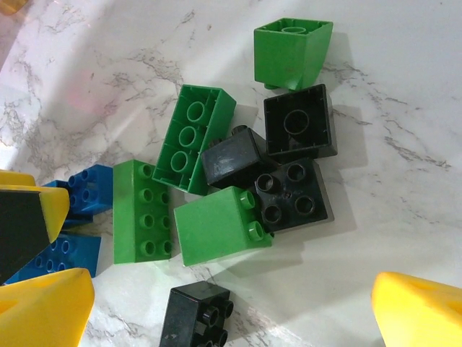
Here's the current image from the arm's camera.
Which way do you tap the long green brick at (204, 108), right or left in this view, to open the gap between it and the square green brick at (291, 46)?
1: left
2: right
1: left
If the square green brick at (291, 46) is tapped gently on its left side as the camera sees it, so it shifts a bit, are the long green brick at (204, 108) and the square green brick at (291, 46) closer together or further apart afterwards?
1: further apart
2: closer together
1: further apart
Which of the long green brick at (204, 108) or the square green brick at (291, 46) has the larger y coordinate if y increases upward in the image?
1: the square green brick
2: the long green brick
1: the square green brick
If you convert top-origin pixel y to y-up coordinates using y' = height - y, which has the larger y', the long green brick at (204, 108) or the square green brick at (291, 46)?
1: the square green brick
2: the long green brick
1: the square green brick
